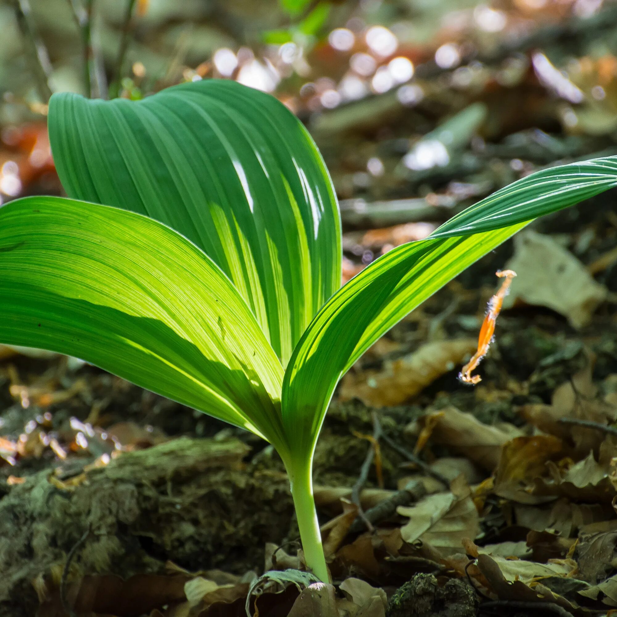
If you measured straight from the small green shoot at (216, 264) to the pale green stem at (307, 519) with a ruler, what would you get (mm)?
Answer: 81 millimeters
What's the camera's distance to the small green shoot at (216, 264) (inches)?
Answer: 9.4 inches
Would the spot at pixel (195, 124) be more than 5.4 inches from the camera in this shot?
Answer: yes
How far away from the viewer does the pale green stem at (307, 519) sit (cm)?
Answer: 26.5 centimeters
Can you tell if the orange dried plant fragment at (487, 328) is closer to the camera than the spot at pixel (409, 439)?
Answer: yes
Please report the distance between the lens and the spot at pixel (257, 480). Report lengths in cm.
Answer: 33.4 centimeters
